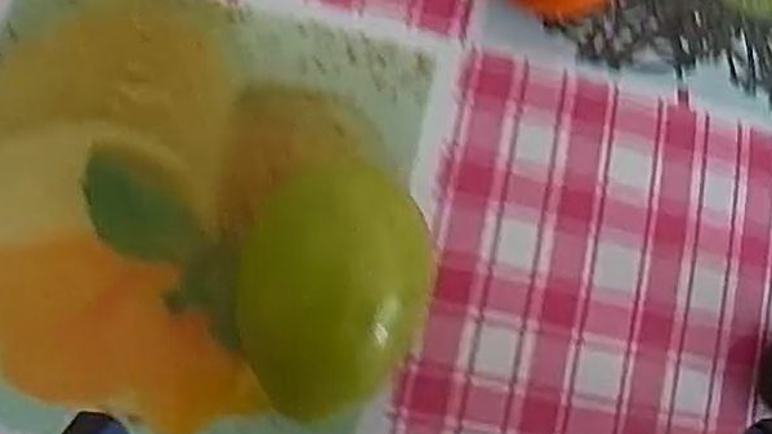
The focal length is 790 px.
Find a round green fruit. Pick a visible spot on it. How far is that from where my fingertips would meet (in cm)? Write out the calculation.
Where the fingertips would meet: at (427, 401), depth ≈ 13.1 cm
Round green fruit: at (335, 289), depth ≈ 14.8 cm
Forward = object depth − fingertip depth = 14.8 − 13.1 = 1.7 cm
Right of the fingertips ≈ -1.7 cm
Down from the fingertips ≈ -1.7 cm
Distance = √(forward² + right² + down²) = √(1.7² + (-1.7)² + (-1.7)²) = 2.9 cm
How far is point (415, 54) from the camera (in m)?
0.198
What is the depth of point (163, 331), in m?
0.169
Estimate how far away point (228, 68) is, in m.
0.188
